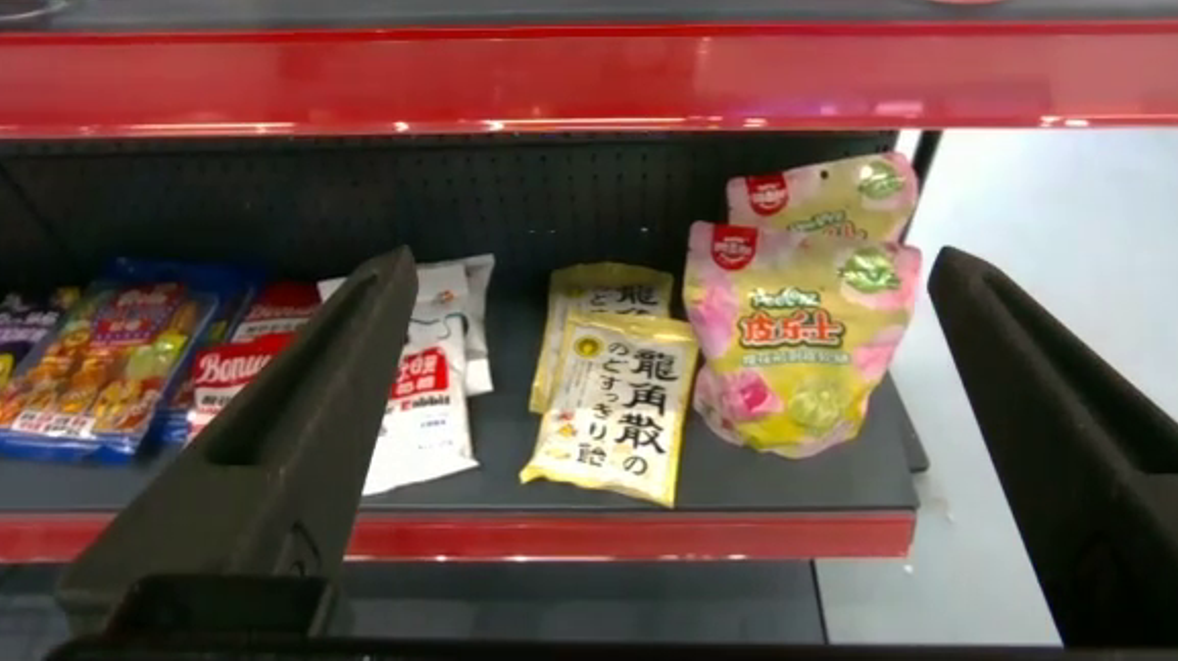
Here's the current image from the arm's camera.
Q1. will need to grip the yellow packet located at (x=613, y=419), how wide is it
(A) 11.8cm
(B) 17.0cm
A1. A

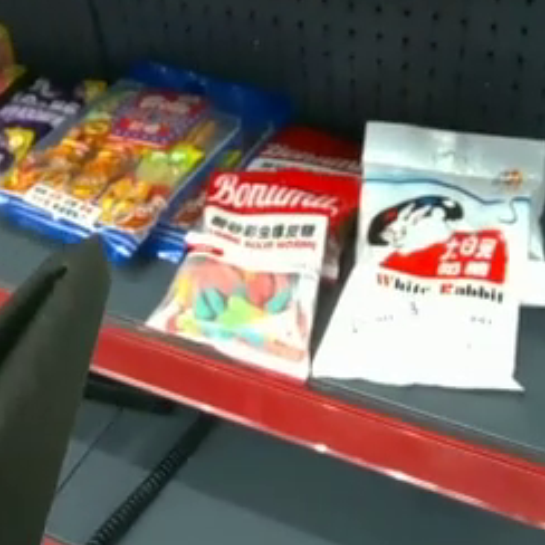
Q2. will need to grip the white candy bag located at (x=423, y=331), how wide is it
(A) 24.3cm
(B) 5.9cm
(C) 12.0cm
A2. C

